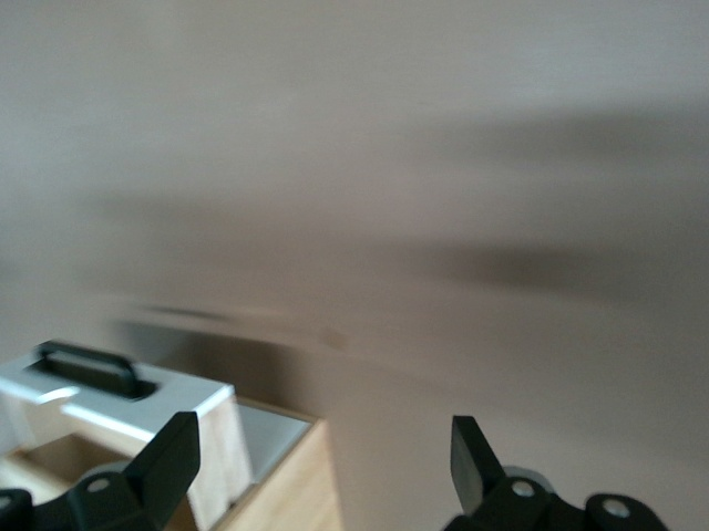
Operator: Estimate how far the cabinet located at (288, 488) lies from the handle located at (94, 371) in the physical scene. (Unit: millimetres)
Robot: 237 mm.
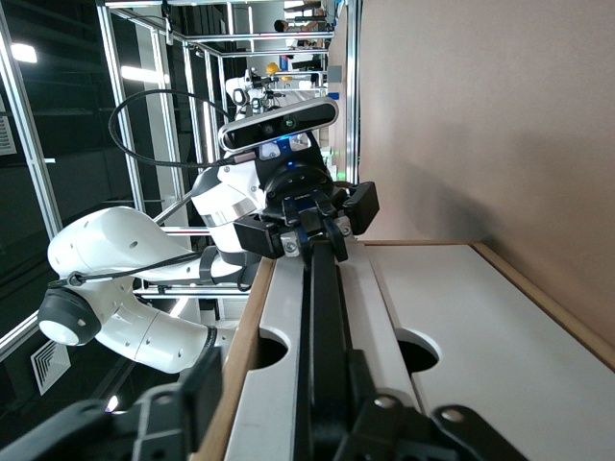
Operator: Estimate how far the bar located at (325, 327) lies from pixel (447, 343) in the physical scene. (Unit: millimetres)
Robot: 81 mm.
